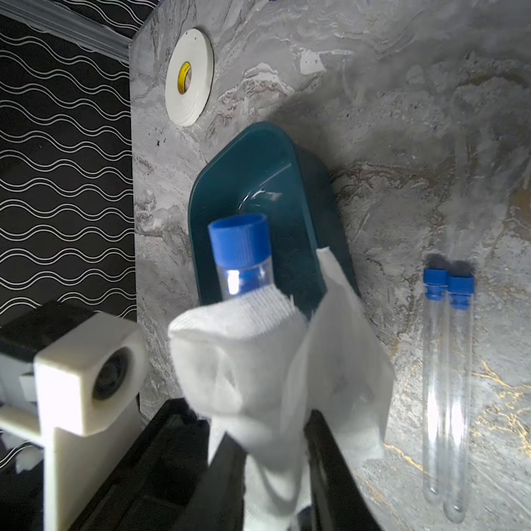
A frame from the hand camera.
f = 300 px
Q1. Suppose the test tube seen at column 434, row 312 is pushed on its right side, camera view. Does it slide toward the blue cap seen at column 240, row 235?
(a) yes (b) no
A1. (a)

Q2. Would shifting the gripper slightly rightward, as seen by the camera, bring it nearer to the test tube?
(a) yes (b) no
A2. (a)

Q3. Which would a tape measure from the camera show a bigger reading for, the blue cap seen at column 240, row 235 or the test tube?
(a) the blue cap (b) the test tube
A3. (b)

